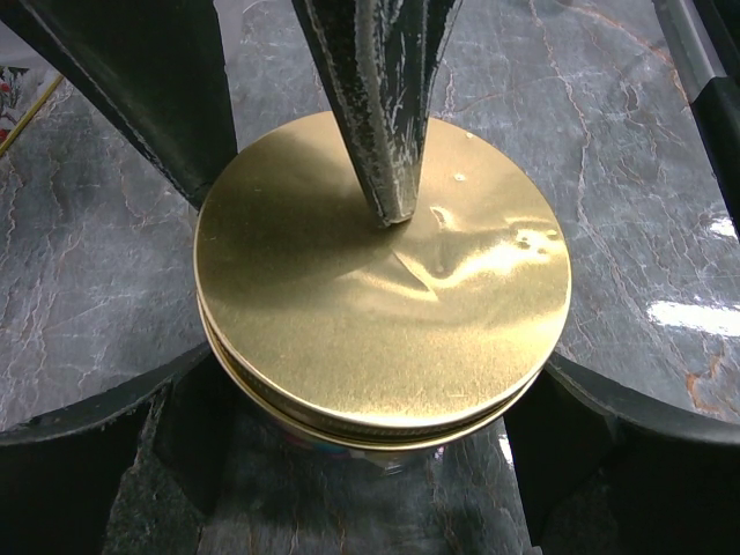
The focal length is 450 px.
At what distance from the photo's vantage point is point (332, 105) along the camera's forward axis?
7.3cm

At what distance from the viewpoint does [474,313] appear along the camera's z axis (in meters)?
0.09

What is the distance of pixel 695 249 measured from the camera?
0.20 m

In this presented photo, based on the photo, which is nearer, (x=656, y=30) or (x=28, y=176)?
(x=28, y=176)

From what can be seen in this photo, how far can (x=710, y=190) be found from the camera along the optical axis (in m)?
0.22

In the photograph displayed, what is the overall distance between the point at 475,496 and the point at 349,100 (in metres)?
0.12

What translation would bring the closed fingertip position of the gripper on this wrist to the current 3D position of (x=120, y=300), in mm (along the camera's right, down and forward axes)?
(-88, -11, 8)

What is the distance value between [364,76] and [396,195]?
2.6 centimetres

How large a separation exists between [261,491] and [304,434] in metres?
0.05

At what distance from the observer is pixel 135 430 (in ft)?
0.26

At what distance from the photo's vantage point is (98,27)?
0.08m

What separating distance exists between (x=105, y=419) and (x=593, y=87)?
27.7cm

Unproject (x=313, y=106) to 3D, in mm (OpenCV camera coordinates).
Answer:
(-31, -84, 220)

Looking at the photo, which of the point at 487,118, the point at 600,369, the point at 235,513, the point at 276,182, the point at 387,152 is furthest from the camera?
the point at 487,118

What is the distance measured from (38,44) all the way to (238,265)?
0.163 ft

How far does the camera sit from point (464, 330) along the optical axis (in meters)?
0.09

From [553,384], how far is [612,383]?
1.2cm

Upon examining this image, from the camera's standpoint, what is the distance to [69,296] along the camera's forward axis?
156 mm

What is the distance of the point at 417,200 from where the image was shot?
0.337 ft

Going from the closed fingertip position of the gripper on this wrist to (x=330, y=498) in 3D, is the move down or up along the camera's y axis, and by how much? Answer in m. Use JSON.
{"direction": "down", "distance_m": 0.046}

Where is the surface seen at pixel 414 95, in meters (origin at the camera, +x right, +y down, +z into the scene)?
(0.007, -0.032, 0.078)

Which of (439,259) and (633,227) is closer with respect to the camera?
(439,259)

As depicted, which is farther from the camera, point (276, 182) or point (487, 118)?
point (487, 118)

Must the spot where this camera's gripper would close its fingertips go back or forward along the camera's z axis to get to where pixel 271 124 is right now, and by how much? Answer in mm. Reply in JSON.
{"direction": "forward", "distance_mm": 61}

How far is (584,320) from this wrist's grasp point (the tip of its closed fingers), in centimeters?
8.5

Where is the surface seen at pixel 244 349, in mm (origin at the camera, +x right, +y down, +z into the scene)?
(-24, 13, 82)

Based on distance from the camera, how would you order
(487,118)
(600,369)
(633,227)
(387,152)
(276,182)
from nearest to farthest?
(387,152), (276,182), (600,369), (633,227), (487,118)
